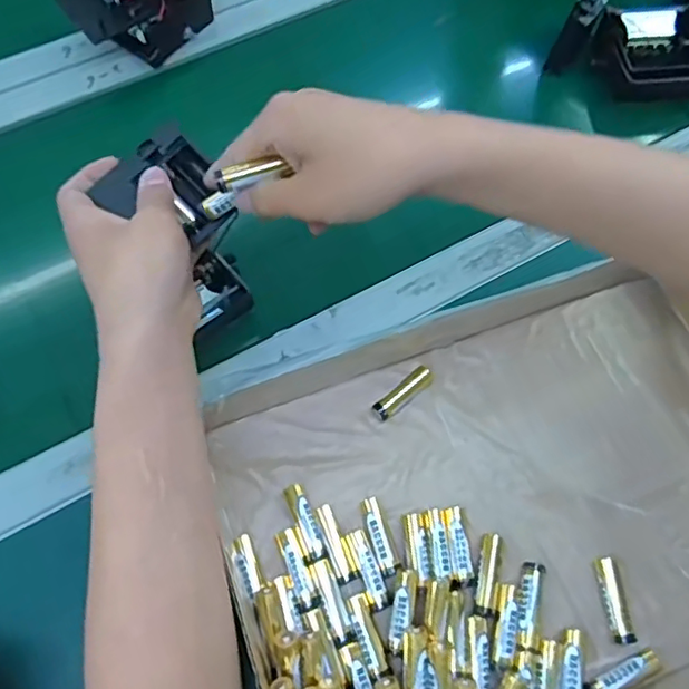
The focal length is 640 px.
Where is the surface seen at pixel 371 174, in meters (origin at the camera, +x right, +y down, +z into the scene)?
(0.015, -0.092, 0.337)

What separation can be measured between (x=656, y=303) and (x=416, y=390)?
20.4cm

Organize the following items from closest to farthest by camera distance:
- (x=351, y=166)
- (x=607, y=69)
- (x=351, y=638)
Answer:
(x=351, y=166), (x=351, y=638), (x=607, y=69)

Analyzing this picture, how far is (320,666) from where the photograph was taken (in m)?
0.389

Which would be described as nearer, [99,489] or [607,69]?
[99,489]

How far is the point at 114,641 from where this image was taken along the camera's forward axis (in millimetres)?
327

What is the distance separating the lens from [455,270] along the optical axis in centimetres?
51.3

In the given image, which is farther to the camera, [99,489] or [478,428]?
[478,428]

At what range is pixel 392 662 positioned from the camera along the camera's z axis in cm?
39.8

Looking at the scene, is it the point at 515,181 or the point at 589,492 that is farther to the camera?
the point at 589,492

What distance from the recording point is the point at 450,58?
0.959 meters

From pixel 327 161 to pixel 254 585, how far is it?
0.262m

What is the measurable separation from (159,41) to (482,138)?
407 millimetres

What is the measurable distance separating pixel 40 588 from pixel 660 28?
0.707 meters

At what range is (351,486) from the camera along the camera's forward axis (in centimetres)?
44.4

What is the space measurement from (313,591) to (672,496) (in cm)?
25.2

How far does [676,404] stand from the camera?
471mm

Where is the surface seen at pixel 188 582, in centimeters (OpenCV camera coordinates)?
(-8.1, 12.2, 33.7)

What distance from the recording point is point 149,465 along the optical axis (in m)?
0.342

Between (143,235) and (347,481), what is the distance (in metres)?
0.213

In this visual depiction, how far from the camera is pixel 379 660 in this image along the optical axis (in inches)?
15.54

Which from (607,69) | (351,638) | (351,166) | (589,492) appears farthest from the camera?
(607,69)

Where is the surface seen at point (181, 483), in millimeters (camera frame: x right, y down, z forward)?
(-89, 74, 351)
